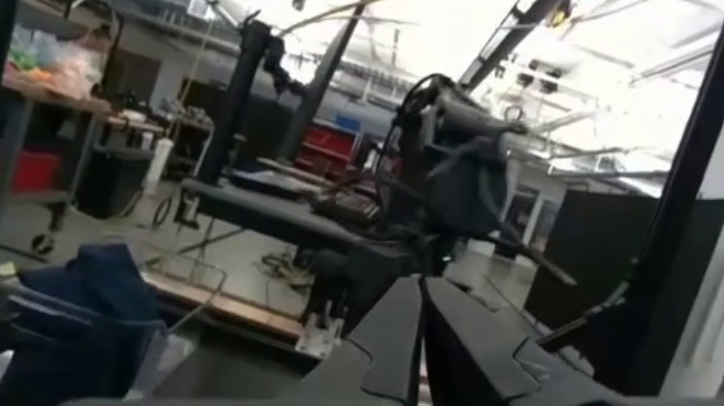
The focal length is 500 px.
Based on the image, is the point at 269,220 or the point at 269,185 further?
the point at 269,185

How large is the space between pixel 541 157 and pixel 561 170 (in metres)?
0.229

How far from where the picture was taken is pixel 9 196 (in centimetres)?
276.0

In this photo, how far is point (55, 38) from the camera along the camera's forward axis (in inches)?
111.41

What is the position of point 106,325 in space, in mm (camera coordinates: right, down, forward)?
(-216, 104, 420)

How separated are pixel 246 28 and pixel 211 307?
0.693 meters

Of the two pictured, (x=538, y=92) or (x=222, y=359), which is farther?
(x=538, y=92)

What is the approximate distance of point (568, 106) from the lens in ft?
15.846

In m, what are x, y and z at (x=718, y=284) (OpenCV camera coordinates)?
(2.570, 0.588, 3.446)

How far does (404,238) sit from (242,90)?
837 mm

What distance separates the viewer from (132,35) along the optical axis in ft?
16.005

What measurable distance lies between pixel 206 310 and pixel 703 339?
12.939 ft

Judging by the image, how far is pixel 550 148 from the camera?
4.938 meters

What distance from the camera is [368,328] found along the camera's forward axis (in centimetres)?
7.9

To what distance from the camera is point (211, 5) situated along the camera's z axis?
15.803 ft

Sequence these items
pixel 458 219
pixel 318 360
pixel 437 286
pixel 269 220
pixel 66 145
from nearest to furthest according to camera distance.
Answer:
pixel 437 286, pixel 458 219, pixel 318 360, pixel 269 220, pixel 66 145

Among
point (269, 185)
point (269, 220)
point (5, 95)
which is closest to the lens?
point (269, 220)

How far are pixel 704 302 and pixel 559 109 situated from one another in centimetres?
221.3

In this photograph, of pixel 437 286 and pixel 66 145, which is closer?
pixel 437 286

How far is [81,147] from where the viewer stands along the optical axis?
3.238 m

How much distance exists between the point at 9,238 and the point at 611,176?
4879 millimetres

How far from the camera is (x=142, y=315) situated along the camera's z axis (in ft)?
1.457

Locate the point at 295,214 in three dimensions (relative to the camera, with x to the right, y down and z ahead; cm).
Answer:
(-15.0, 2.6, 113.0)
